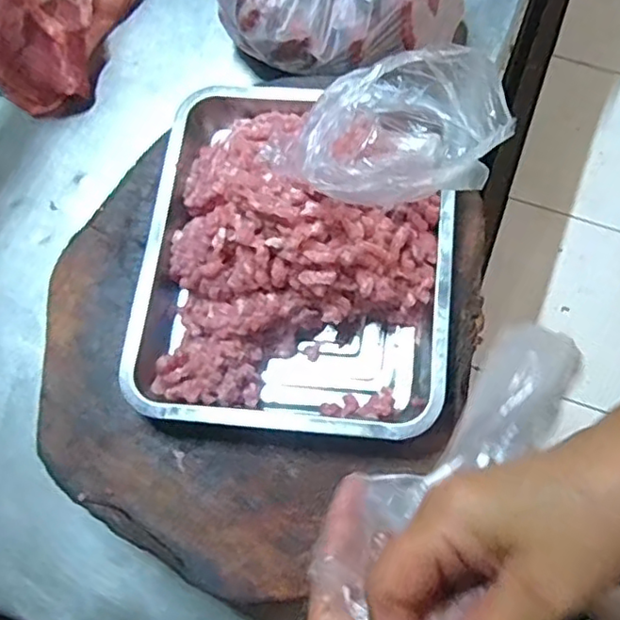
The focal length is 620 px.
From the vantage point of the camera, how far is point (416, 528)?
0.796ft

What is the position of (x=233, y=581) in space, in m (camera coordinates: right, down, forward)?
(-0.057, 0.206, 0.485)

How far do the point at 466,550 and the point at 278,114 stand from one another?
453 mm

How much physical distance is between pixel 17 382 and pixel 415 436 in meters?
0.422

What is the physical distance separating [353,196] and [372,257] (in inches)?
2.61

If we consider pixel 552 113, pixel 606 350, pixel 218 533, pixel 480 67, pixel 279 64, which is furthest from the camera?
pixel 552 113

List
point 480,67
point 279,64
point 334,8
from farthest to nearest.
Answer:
point 279,64 > point 334,8 > point 480,67

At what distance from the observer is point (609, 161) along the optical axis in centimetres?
137.4

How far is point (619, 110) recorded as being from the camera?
1412 millimetres

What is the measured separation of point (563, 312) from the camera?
1.249 metres

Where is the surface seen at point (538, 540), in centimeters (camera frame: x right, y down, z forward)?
(8.5, 8.5, 22.7)

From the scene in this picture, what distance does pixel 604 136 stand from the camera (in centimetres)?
140.1

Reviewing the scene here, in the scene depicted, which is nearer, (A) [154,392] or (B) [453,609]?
(B) [453,609]

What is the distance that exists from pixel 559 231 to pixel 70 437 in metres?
1.111

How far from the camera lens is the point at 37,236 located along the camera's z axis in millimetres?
703

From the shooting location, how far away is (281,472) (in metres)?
0.507

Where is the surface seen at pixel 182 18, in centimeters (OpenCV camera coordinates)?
(-15.5, -35.9, 77.1)

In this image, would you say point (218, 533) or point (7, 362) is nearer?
point (218, 533)

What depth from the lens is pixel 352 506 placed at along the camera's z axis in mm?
322

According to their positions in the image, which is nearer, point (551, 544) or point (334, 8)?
point (551, 544)

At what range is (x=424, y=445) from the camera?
0.483 meters

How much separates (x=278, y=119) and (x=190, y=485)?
0.333m

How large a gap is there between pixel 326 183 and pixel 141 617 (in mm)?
426
